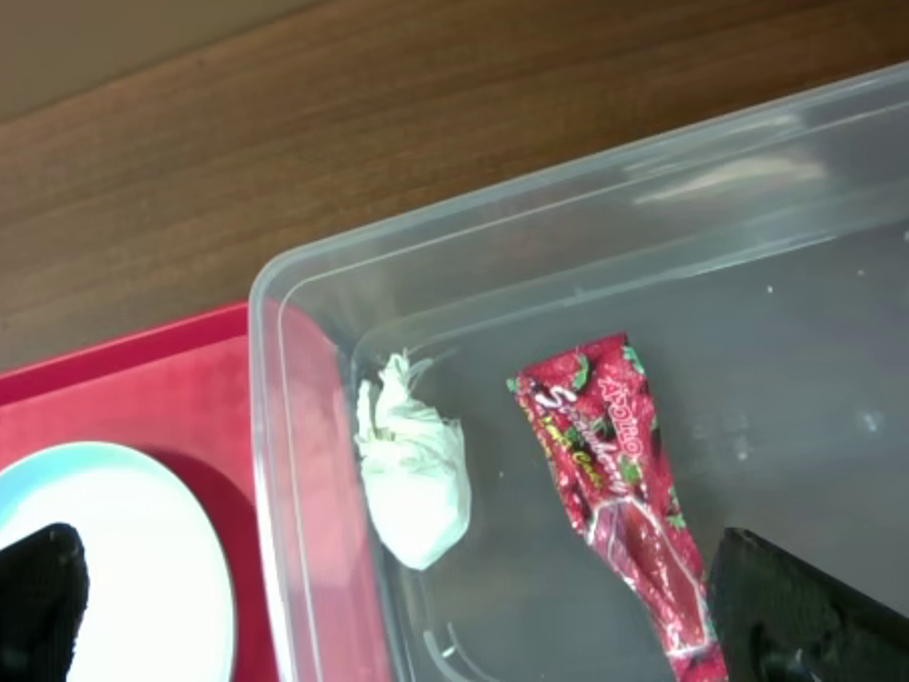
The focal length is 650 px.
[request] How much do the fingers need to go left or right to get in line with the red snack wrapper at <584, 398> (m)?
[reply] Right: 0.080 meters.
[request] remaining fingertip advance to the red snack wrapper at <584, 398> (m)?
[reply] 0.170 meters.
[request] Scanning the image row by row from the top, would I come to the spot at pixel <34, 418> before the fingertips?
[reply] Yes.
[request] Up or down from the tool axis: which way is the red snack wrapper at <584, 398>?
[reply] Down.
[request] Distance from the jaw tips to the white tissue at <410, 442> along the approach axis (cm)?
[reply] 15.6 centimeters.
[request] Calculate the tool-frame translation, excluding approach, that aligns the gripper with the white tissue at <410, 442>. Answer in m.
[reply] Right: 0.004 meters, down: 0.090 meters.
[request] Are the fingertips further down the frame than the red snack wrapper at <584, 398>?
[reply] Yes.
